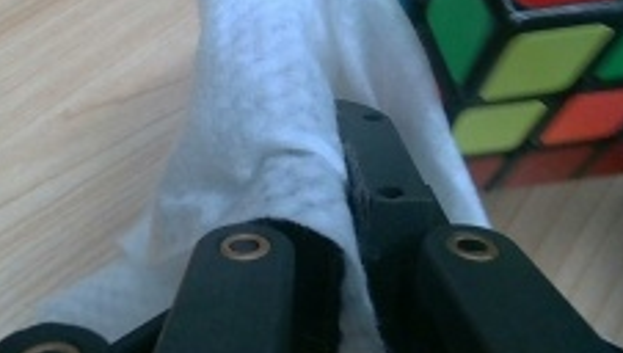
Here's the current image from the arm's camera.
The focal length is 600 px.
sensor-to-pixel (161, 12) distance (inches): 7.5
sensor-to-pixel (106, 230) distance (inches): 5.9
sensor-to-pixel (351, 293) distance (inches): 3.0
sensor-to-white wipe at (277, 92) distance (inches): 3.6
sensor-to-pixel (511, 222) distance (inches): 6.7
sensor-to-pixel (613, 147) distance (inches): 4.5
